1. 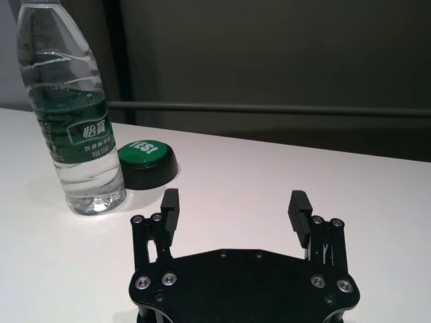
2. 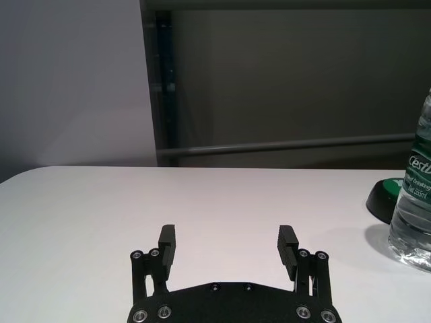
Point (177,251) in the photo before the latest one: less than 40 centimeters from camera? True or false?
True

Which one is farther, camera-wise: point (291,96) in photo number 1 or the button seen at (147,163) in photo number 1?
Point (291,96) in photo number 1

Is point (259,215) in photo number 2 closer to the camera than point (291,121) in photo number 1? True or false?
True

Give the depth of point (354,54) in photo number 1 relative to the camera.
77.6 centimeters

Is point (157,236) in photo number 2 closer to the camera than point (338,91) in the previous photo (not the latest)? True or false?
True

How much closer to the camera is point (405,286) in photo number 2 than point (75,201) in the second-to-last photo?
6.7 centimeters

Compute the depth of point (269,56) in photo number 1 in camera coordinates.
82.4 centimeters

